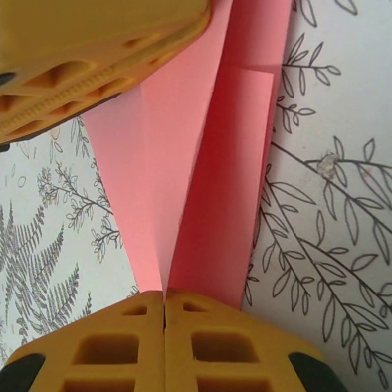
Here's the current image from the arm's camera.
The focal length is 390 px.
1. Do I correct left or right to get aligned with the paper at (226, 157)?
right
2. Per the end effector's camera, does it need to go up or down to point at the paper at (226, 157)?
up
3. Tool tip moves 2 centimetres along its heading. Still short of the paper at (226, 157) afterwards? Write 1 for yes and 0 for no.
0
